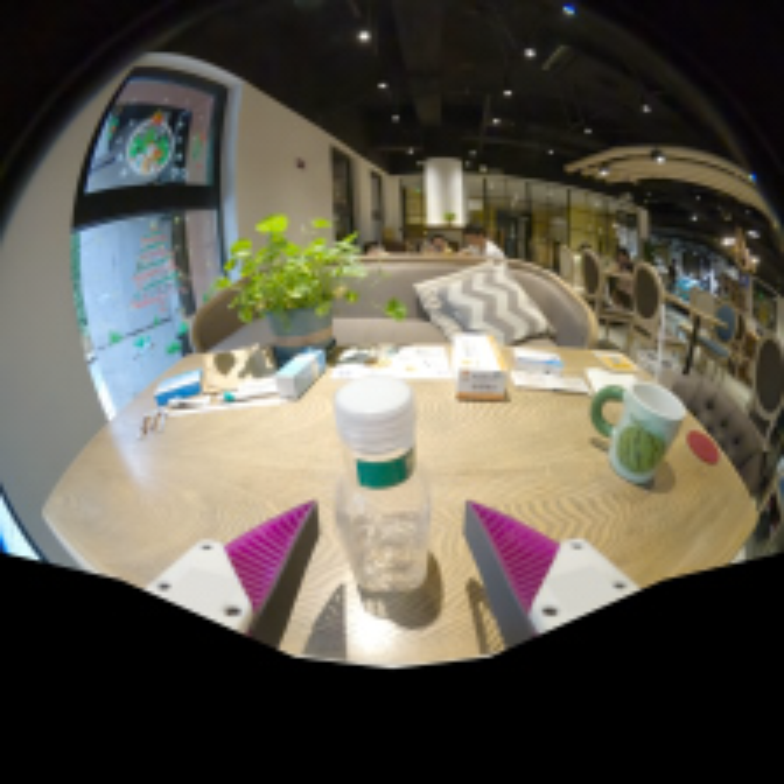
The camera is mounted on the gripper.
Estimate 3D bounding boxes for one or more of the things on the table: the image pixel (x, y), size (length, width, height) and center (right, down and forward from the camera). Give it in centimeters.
- clear plastic bottle: [383, 498], [5.3, 4.2, 16.3], [-0.4, 7.7, 17.7] cm

